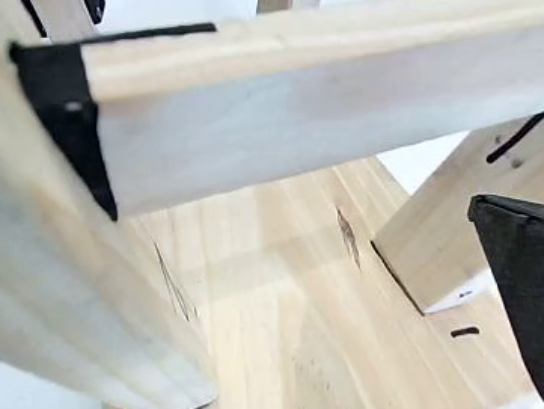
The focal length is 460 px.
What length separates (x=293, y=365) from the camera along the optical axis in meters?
0.175

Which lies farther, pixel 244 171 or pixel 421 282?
pixel 421 282

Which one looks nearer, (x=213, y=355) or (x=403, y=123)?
(x=403, y=123)

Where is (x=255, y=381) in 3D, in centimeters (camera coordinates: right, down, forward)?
(-0.6, 6.4, 16.9)

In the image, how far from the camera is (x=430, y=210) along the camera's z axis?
179mm

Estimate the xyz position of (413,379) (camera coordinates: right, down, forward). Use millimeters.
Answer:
(52, 64, 177)

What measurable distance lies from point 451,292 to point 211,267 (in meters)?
0.096

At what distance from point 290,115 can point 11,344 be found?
0.053 m

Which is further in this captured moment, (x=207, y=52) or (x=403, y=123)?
(x=403, y=123)

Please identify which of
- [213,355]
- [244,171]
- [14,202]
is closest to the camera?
[14,202]

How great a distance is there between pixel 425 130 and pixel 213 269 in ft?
0.434

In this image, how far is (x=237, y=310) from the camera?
0.619 ft

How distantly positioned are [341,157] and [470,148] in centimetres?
7.7

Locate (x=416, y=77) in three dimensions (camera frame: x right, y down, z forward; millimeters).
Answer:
(23, -20, 73)

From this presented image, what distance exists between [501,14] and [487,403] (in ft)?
0.487

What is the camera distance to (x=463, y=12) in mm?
69

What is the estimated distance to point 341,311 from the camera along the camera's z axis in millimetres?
193

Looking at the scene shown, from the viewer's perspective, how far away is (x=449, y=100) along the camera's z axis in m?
0.085

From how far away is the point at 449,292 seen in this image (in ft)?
0.588

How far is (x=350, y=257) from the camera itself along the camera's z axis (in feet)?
0.698

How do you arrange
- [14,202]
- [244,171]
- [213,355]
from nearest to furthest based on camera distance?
1. [14,202]
2. [244,171]
3. [213,355]

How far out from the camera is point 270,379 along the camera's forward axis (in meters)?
0.170
